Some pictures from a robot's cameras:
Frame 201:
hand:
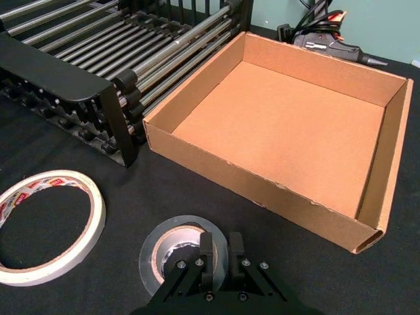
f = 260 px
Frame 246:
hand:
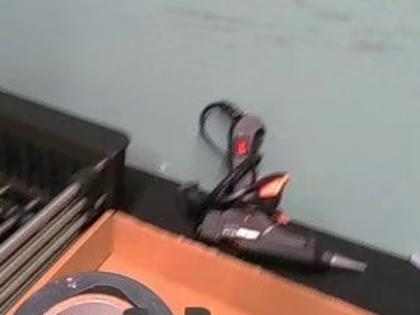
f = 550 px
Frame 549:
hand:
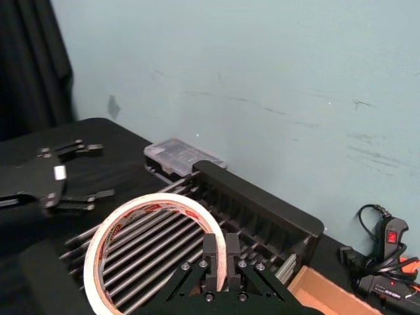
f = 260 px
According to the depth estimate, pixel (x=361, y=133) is 33 centimetres from the camera.
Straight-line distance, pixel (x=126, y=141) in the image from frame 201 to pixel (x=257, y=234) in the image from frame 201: 13 centimetres.
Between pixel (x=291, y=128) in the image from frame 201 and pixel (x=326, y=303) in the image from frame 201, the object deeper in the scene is pixel (x=291, y=128) in the image from frame 201.
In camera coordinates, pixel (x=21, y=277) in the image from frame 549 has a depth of 34 centimetres.
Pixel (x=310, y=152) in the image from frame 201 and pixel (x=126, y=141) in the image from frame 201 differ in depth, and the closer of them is pixel (x=126, y=141) in the image from frame 201.
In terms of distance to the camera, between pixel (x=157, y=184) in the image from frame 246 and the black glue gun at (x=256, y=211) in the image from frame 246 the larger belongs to pixel (x=157, y=184) in the image from frame 246.
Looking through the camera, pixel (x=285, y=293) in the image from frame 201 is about 14 centimetres away.
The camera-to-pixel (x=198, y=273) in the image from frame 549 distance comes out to 15 centimetres.
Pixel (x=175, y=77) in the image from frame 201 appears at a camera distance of 26 centimetres.
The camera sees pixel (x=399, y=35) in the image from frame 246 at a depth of 37 centimetres.
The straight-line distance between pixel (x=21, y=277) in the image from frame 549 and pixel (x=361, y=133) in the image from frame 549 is 48 centimetres.
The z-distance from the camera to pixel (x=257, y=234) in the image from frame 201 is 20 centimetres.
